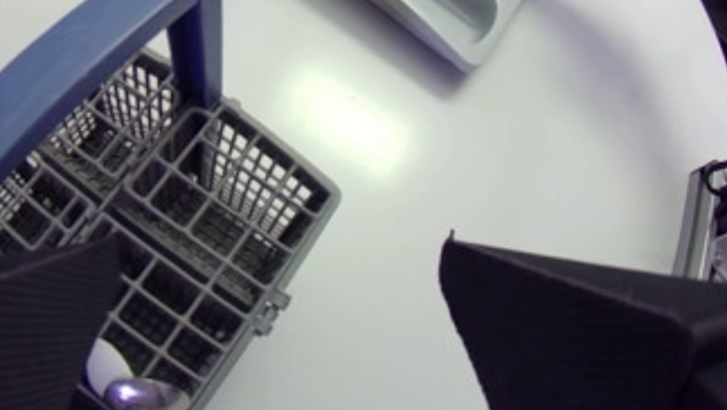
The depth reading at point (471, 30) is 42.0 cm.
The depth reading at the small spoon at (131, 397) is 14.2 cm.
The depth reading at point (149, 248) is 17.7 cm.
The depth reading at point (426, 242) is 35.0 cm.
